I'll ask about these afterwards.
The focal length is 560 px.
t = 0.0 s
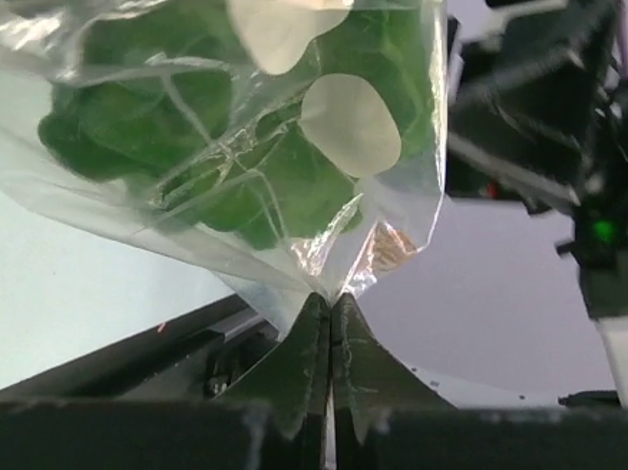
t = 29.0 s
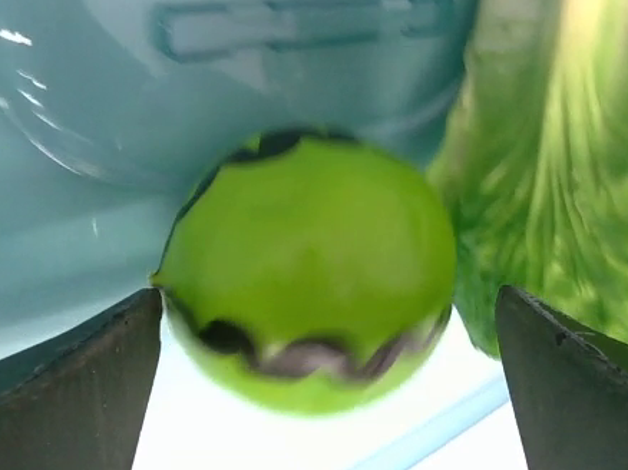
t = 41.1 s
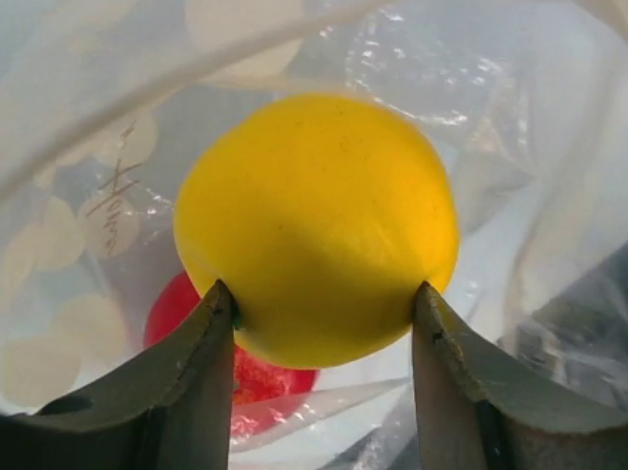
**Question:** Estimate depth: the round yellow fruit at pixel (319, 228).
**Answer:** 124 mm

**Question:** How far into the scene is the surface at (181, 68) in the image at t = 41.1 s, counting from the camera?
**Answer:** 239 mm

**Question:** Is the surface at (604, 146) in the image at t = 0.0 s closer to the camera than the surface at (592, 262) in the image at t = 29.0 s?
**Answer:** nope

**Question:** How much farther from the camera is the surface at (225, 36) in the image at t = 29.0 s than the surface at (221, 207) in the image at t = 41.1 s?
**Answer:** 25 mm

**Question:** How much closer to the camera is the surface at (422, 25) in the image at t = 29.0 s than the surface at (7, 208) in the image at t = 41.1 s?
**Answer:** 52 mm

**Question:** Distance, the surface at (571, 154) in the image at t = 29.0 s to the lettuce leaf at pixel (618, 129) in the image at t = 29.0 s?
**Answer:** 14 mm

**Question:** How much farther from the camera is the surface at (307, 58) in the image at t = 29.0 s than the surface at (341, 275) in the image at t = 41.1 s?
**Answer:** 46 mm

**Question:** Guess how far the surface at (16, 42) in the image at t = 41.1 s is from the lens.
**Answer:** 224 mm

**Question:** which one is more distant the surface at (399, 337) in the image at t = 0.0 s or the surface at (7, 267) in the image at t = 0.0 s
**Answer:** the surface at (399, 337) in the image at t = 0.0 s

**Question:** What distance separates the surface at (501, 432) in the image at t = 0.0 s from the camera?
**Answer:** 32 mm

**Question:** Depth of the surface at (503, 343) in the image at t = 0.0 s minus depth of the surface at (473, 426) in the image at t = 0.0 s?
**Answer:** 792 mm

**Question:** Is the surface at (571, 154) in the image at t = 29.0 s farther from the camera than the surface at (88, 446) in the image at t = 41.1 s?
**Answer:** yep

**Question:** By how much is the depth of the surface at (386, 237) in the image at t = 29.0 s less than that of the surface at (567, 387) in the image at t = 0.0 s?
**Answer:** 655 mm

